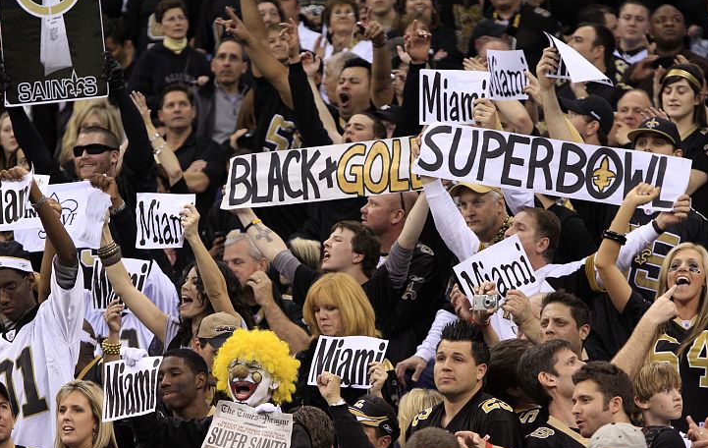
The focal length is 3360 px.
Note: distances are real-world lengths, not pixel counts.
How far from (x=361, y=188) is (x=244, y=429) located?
5.30 meters

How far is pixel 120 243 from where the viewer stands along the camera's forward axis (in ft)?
71.0

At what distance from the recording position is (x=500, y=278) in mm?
18003

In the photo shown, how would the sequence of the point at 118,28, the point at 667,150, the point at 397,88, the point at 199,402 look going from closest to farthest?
the point at 199,402 → the point at 667,150 → the point at 397,88 → the point at 118,28

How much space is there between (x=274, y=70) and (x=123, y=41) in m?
6.59

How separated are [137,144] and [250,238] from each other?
1524mm

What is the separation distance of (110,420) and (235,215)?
7.95 metres

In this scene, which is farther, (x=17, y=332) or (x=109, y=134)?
(x=109, y=134)

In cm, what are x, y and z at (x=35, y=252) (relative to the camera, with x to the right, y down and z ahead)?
(-204, 19, 2154)

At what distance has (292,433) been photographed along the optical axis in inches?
611

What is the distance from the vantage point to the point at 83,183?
2003 cm

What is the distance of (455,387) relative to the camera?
15604 millimetres

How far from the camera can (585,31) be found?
2524 centimetres

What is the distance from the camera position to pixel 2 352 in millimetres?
18713

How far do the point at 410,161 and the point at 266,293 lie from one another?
128 centimetres

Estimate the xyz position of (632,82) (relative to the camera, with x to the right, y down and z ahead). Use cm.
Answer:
(213, -108, 2560)

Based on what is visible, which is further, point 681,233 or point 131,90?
point 131,90

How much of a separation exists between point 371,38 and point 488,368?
6.56 metres

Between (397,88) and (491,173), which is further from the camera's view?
(397,88)

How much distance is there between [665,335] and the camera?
59.7 feet

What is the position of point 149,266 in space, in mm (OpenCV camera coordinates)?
(-1258, 263, 20668)

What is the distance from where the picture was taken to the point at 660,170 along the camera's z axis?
61.2ft

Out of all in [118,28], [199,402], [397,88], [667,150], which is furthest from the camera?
[118,28]
